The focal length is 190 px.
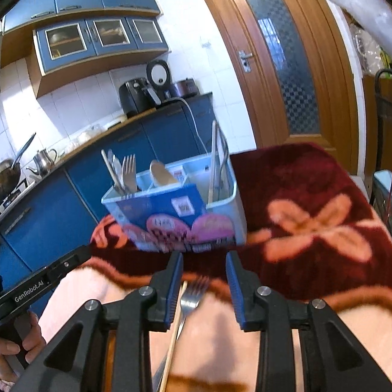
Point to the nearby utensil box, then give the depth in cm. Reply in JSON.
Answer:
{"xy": [179, 211], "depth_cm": 21.1}

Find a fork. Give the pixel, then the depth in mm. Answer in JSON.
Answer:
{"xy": [192, 297], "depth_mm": 183}

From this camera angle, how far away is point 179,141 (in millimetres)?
1146

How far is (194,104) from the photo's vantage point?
124.1cm

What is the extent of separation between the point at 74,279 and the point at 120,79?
1.53 m

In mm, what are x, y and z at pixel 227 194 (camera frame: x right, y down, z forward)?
(41, -2, 240)

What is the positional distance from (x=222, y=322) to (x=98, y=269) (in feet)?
0.81

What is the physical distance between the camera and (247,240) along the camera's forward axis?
25.6cm

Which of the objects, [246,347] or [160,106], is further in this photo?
[160,106]

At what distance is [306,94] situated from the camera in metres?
0.98

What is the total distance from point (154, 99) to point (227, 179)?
108.9 cm

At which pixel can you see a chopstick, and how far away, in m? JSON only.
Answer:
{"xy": [174, 335], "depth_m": 0.152}

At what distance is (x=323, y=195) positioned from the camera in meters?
0.24

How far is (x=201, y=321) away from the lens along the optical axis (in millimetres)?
159

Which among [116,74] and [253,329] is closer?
[253,329]

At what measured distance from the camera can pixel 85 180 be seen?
0.68 meters

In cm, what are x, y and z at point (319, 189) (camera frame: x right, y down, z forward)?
(20.3, -1.4, 25.7)

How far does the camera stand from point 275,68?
975 millimetres

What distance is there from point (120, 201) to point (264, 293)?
0.677 ft

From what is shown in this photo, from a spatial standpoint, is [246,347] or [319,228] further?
[319,228]
